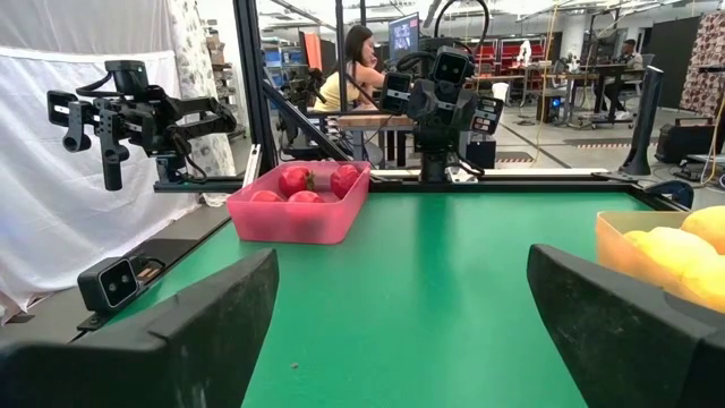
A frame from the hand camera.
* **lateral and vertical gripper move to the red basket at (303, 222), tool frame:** 0.097 metres to the left / 0.163 metres down.
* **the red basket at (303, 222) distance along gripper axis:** 0.405 metres.
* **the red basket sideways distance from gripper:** 0.097 metres to the left.
